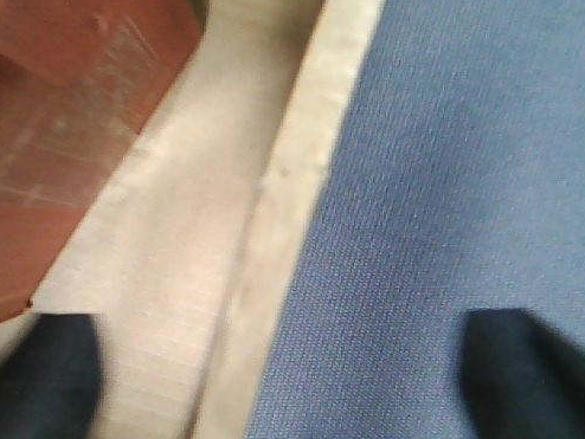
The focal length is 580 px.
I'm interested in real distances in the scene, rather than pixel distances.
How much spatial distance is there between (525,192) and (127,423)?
199 millimetres

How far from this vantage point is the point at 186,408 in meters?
0.24

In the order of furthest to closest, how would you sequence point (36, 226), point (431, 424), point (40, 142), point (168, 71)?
1. point (431, 424)
2. point (168, 71)
3. point (36, 226)
4. point (40, 142)

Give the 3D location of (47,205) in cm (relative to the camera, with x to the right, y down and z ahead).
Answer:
(-8.0, -0.5, 19.0)

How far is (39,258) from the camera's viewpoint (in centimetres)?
21.9

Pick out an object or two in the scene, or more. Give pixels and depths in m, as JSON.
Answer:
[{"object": "cardboard wall", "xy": [304, 166], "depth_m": 0.081}]

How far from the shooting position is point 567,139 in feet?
0.88

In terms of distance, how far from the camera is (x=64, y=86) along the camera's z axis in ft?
0.49

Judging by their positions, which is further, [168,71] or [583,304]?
[583,304]

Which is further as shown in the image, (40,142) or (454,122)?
(454,122)

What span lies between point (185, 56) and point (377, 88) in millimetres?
90

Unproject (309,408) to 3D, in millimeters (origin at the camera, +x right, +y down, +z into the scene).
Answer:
(8, 86, 270)

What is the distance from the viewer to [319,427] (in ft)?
0.88

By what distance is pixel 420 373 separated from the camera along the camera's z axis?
268 mm

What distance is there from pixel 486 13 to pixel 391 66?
5.0cm

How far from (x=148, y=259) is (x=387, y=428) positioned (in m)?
0.13

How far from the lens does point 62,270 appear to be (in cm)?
24.1

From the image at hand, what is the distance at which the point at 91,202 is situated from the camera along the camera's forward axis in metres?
0.24
